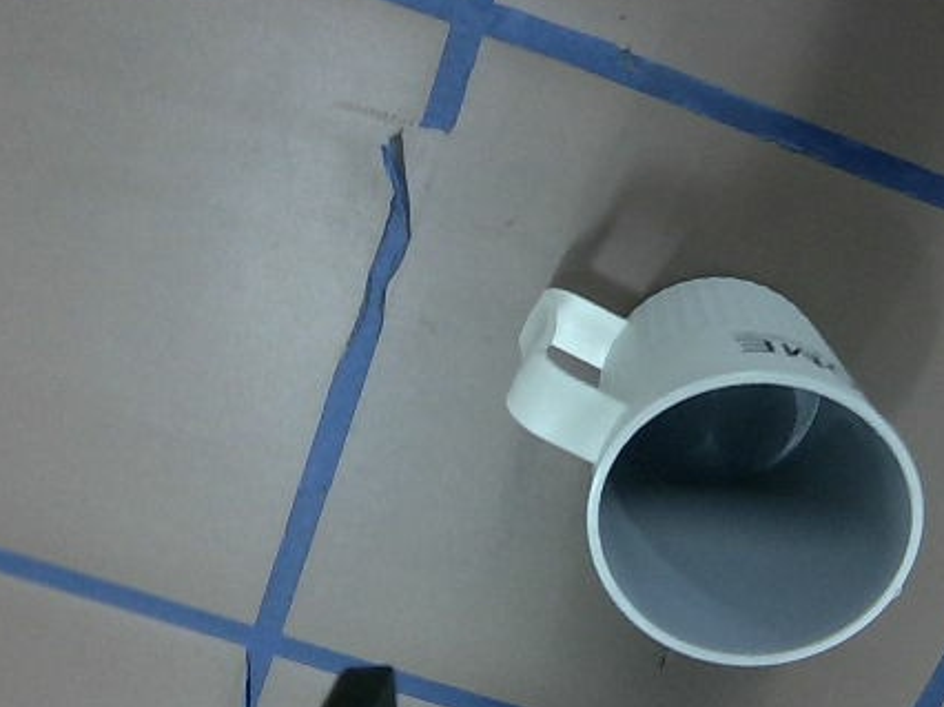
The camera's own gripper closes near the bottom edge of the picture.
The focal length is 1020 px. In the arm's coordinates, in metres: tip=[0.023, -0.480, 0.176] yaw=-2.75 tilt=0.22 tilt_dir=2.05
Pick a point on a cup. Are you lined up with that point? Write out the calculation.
Cup: at (756, 497)
Spot straight below the gripper: (648, 320)
Offset right in the image: about 0.034 m
Offset up in the image: about -0.054 m
Image right, in the arm's axes = (cos(yaw), sin(yaw)) = (cos(-2.75), sin(-2.75)) = (-0.924, -0.382)
Image up, in the arm's axes = (-sin(yaw), cos(yaw)) = (0.382, -0.924)
Move = offset right * image right + offset up * image up = 0.034 * (-0.924, -0.382) + (-0.054) * (0.382, -0.924) = (-0.052, 0.037) m
Target = tip + move = (0.023, -0.480) + (-0.052, 0.037) = (-0.029, -0.443) m
Length of the move = sqrt((-0.052)^2 + 0.037^2) = 0.064 m
Lined up (within 0.02 m)? 0.064 >= 0.02, so no
